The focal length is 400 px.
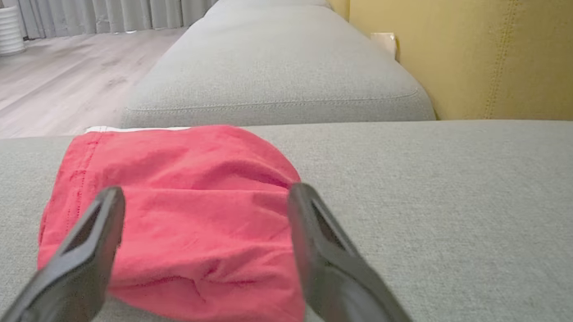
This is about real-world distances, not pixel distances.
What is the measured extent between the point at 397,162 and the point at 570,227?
0.126 metres

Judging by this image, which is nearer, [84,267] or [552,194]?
[84,267]

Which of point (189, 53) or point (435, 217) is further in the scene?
point (189, 53)

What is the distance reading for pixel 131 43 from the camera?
3096mm

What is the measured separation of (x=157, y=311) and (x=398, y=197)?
20.4cm

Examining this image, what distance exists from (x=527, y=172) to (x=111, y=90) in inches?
75.76

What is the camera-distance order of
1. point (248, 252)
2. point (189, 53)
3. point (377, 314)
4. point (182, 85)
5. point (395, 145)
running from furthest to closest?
point (189, 53), point (182, 85), point (395, 145), point (248, 252), point (377, 314)

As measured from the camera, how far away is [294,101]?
687 millimetres

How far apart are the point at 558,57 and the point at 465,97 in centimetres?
12.4

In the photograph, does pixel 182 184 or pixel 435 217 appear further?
pixel 435 217

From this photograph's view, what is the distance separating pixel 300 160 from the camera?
0.384 metres

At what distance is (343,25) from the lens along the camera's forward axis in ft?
3.882

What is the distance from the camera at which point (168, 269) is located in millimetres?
188

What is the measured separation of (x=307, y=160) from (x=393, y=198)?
8.8cm

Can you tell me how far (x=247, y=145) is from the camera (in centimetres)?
28.3

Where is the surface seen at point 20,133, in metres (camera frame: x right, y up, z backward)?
(-1.075, 0.116, -1.468)

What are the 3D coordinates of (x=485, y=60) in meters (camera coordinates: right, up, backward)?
(0.278, 0.144, -0.641)

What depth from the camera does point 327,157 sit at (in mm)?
388

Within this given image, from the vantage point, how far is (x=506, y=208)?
1.054 ft

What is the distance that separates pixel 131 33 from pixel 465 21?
349.9 centimetres

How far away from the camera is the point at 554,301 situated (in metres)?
0.245

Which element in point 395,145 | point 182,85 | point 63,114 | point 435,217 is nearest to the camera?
point 435,217

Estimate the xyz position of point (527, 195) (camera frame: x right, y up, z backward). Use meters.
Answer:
(0.176, -0.026, -0.339)
